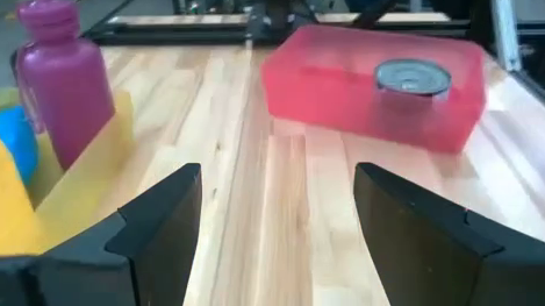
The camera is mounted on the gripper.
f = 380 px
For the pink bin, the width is 24.2 centimetres.
